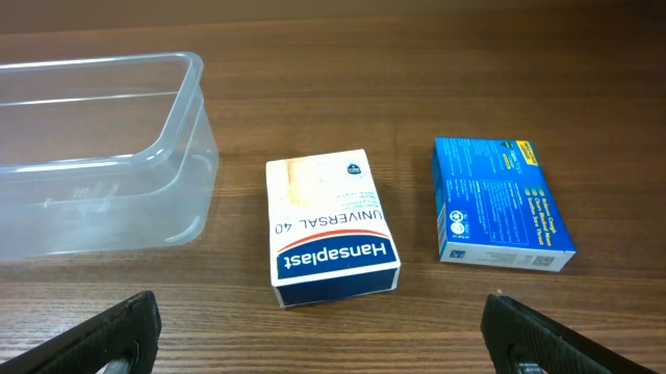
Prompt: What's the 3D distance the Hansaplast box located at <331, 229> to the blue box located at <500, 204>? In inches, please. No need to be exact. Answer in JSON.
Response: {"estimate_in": 5}

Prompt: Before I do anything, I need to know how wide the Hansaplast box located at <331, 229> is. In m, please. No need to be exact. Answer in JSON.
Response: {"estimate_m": 0.08}

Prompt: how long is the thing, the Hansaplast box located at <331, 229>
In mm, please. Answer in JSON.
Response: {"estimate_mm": 110}

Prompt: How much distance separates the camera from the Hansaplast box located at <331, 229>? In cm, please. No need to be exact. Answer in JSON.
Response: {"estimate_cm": 22}

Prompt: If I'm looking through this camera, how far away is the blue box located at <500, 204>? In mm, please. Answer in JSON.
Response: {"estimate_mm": 239}

